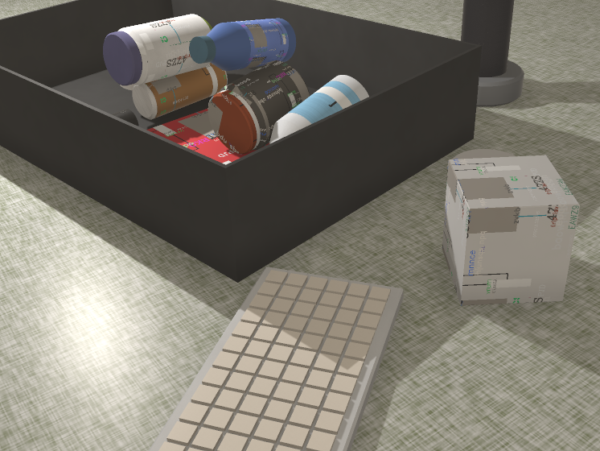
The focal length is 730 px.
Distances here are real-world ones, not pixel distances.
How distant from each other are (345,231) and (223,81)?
0.402 metres

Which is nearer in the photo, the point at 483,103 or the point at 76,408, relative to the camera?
the point at 76,408

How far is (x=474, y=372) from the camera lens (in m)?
0.571

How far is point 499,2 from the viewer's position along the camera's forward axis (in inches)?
37.43

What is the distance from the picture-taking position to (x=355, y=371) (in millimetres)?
553

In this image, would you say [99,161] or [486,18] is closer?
[99,161]

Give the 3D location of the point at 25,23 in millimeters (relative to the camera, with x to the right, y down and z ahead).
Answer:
(-400, -293, 1068)

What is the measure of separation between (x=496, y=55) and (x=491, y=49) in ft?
0.043

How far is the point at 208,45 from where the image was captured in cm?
82.2

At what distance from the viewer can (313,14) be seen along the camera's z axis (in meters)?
1.022

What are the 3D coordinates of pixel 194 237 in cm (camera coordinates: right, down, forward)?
(-10.2, 1.1, 70.6)

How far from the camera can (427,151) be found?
85.1cm

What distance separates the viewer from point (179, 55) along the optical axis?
0.953 m

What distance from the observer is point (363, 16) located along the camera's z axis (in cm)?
139.4

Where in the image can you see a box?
[507, 229]

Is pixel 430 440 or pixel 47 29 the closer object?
pixel 430 440

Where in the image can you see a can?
(178, 91)

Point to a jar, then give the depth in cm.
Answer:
(153, 50), 92.3 cm

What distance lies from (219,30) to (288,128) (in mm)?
147

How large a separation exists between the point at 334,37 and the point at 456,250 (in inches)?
18.49
